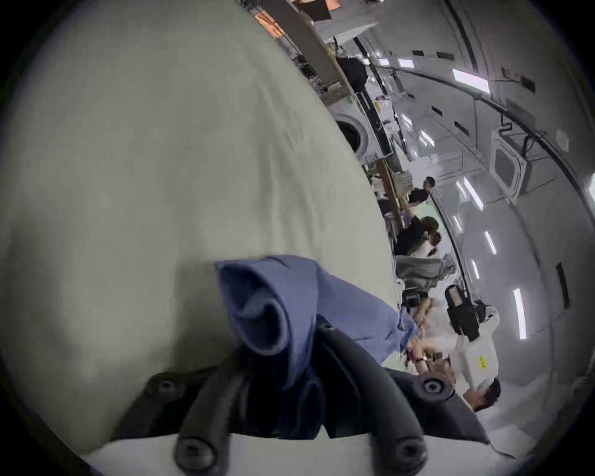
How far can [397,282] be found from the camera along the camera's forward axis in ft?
2.684

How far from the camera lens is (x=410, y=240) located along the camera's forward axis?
154.1 cm

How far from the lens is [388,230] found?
149.9 centimetres

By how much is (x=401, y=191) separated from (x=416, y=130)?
25.093 feet

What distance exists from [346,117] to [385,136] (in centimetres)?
34.7

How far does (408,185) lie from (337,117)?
96.8 cm

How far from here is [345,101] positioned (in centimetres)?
93.3

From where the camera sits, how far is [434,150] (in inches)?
201.70

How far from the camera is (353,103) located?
3.083 ft

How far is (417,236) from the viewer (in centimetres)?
152.5

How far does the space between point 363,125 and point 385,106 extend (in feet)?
1.181

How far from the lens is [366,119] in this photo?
3.338ft

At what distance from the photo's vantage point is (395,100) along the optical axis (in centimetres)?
557.9

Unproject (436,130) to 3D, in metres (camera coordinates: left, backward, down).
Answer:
(-5.845, -4.967, -4.529)

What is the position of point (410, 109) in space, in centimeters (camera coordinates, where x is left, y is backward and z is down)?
(-515.9, -557.9, -592.9)

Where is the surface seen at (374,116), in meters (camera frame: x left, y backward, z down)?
(-0.551, -0.994, -0.878)
